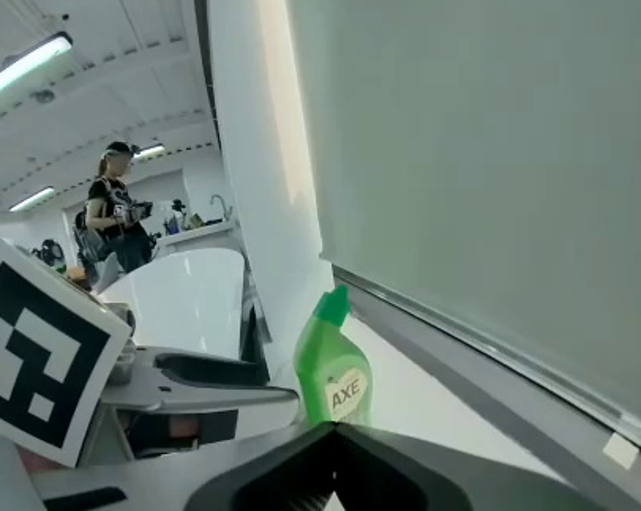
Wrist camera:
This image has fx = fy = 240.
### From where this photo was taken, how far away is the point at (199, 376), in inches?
It's roughly 6.3 inches from the lens.

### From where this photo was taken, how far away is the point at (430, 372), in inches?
It's roughly 14.4 inches from the lens.

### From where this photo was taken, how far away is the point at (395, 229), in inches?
It's roughly 11.0 inches from the lens.

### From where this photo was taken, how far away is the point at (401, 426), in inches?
It's roughly 10.9 inches from the lens.

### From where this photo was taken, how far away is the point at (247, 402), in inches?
It's roughly 4.6 inches from the lens.

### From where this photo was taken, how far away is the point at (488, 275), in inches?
It's roughly 6.4 inches from the lens.

